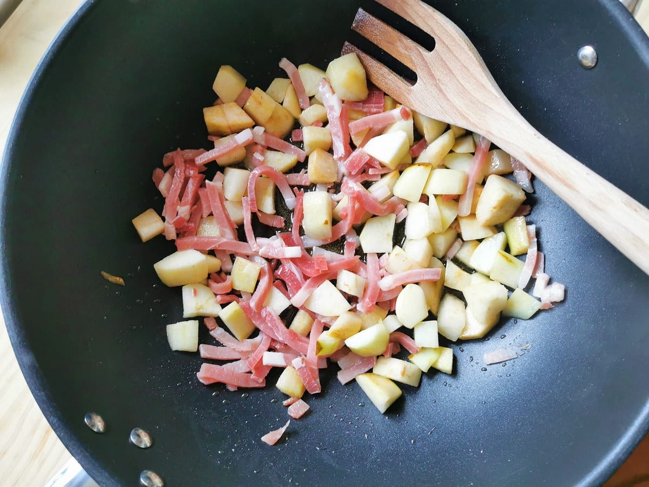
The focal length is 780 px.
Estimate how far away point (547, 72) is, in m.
0.31
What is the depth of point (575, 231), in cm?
31.6
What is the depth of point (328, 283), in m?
0.33
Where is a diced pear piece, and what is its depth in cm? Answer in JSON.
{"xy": [434, 286], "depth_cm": 32.7}
